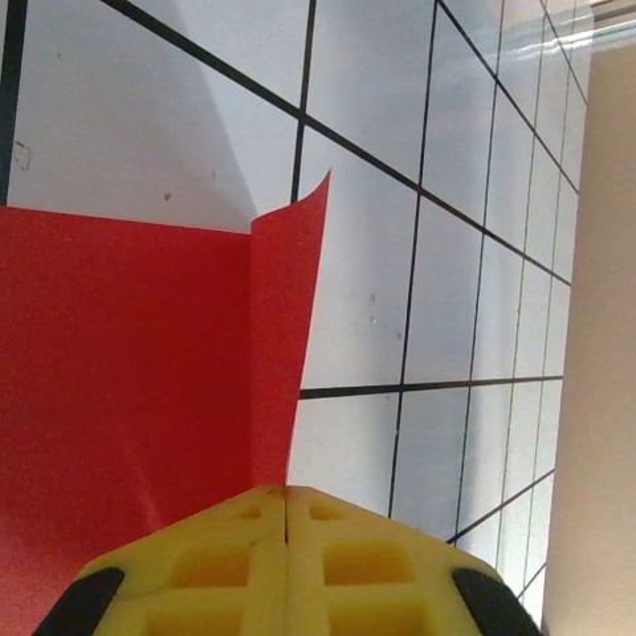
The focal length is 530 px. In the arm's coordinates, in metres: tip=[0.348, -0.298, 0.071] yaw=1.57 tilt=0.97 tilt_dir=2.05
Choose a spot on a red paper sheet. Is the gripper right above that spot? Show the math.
Red paper sheet: at (102, 398)
Going straight down, the gripper lands at: (94, 449)
Gap right in the picture ≈ 0.002 m
Gap up in the picture ≈ 0.012 m
Picture right, in the arm's axes = (cos(yaw), sin(yaw)) = (cos(1.57), sin(1.57)) = (0.001, 1.000)
Picture up, in the arm's axes = (-sin(yaw), cos(yaw)) = (-1.000, 0.001)
Move = gap right × picture right + gap up × picture up = 0.002 × (0.001, 1.000) + 0.012 × (-1.000, 0.001) = (-0.012, 0.002) m
New position = tip + move = (0.348, -0.298) + (-0.012, 0.002) = (0.336, -0.296) m
Length of the move = √((-0.012)² + 0.002²) = 0.012 m
Lined up (within 0.02 m)? 0.012 < 0.02, so yes
